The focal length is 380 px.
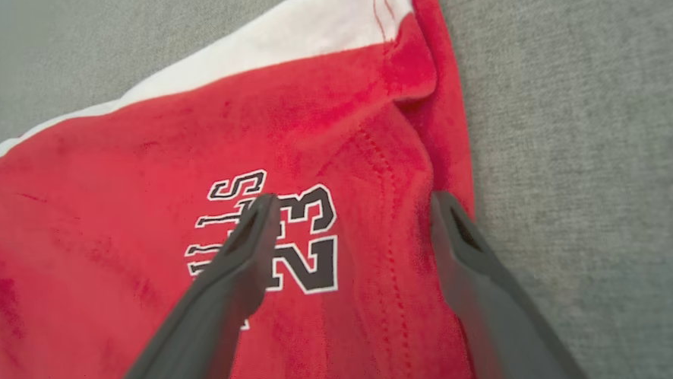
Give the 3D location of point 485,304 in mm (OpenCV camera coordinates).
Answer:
(29, 22, 72)

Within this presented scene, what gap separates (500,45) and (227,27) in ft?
0.402

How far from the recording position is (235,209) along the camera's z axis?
13.9 centimetres

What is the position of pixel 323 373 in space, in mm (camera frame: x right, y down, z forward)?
(-4, 54, 113)

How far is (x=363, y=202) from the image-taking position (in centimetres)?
11.6

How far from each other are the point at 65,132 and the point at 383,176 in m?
0.162

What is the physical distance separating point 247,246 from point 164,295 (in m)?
0.076

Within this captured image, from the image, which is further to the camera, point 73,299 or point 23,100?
point 23,100

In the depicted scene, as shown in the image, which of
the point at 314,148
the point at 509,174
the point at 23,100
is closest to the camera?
the point at 509,174

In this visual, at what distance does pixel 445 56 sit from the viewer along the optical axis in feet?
0.363

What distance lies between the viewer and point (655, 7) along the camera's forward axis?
90mm

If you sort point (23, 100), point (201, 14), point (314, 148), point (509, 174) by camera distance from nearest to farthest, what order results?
point (509, 174), point (314, 148), point (201, 14), point (23, 100)

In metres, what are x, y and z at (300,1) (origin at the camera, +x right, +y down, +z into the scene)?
(-0.012, -0.065, 0.127)

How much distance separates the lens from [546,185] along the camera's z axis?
0.317 feet

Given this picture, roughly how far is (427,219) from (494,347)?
0.044m

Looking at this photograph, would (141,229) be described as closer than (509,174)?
No

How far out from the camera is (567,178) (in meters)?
0.095

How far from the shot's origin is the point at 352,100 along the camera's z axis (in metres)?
0.124

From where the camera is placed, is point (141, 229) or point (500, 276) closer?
point (500, 276)

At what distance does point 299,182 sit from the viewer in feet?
0.424

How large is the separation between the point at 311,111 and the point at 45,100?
0.806 ft

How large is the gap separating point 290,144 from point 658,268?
0.357 ft

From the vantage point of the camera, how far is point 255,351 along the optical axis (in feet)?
0.406
